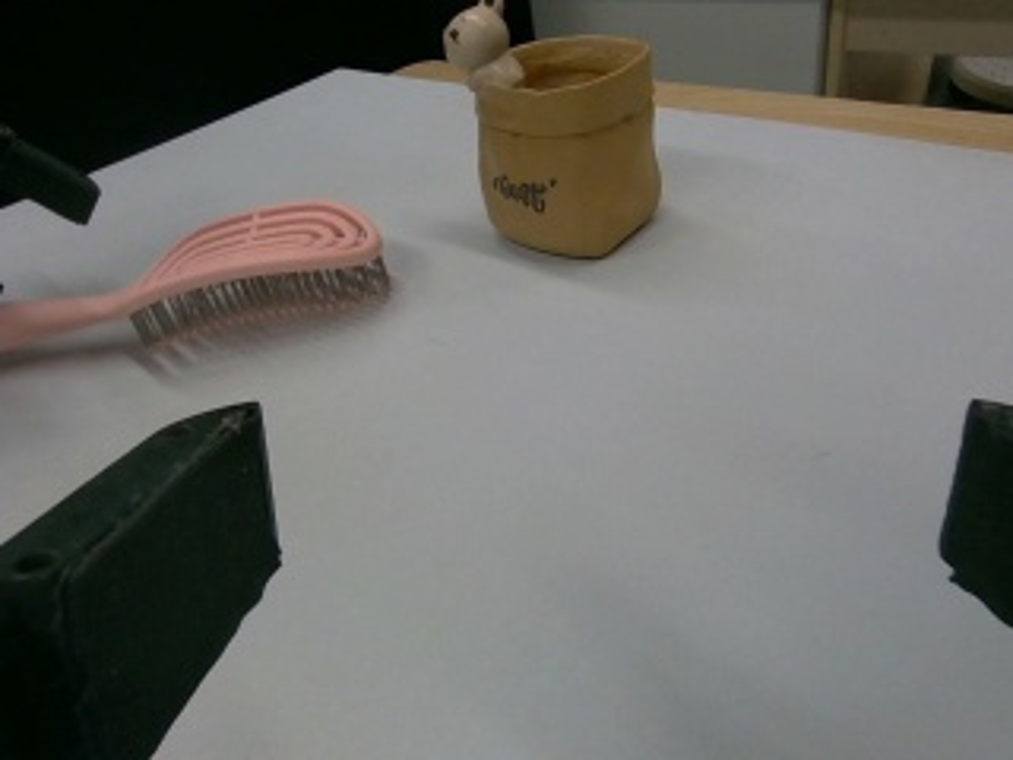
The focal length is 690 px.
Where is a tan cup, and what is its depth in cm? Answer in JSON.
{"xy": [571, 175], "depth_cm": 28.5}
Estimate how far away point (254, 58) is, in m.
1.314
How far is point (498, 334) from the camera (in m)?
0.280
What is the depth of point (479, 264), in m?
0.326
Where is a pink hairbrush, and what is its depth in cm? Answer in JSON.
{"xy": [280, 261], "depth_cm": 28.7}
